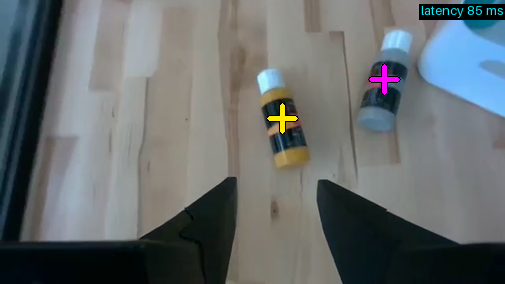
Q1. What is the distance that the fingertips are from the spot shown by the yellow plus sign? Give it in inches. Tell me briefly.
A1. 5.5 in away.

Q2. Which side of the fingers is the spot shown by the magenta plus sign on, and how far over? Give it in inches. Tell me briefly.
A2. About 4.4 in right.

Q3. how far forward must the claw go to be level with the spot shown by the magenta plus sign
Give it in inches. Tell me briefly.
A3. The spot shown by the magenta plus sign: 5.9 in.

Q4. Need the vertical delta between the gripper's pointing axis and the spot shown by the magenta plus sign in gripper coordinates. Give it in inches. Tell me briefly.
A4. You need 1.2 in up.

